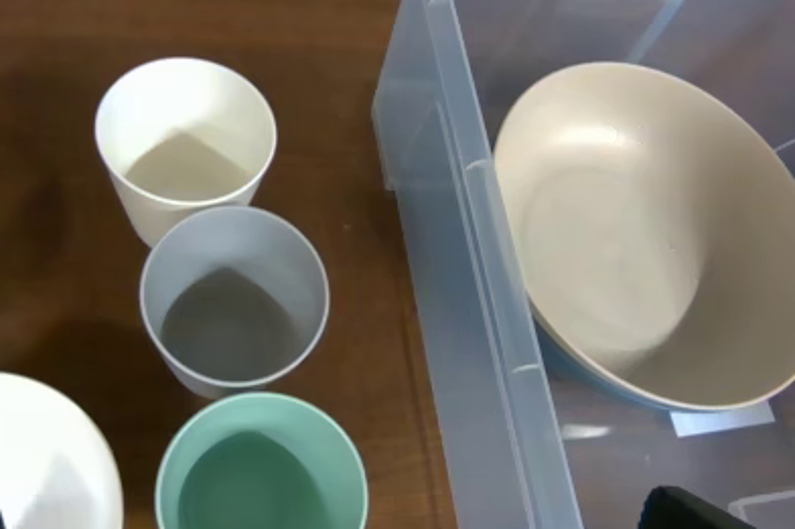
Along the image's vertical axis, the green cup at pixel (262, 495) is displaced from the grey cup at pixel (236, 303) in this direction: down.
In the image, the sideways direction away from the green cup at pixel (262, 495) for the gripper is right.
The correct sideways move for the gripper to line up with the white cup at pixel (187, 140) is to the left.
